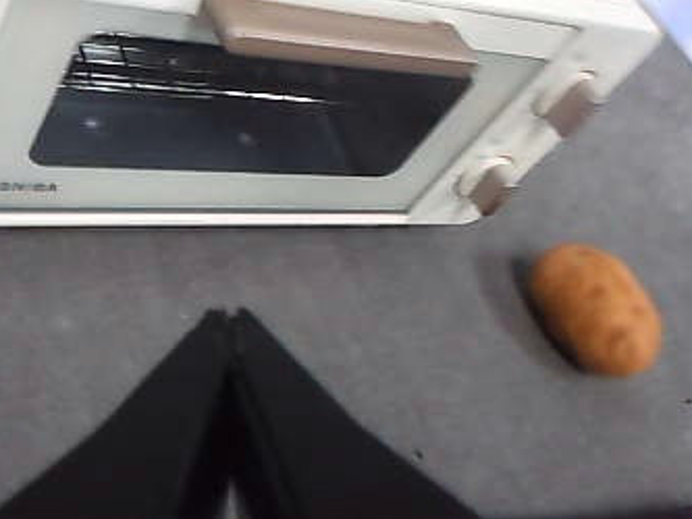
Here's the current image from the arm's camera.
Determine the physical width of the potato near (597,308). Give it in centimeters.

approx. 6.7 centimeters

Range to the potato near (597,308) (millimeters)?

approx. 585 millimeters

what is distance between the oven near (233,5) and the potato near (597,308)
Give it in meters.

approx. 0.349 meters

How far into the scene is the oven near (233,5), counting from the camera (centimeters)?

approx. 36.8 centimeters

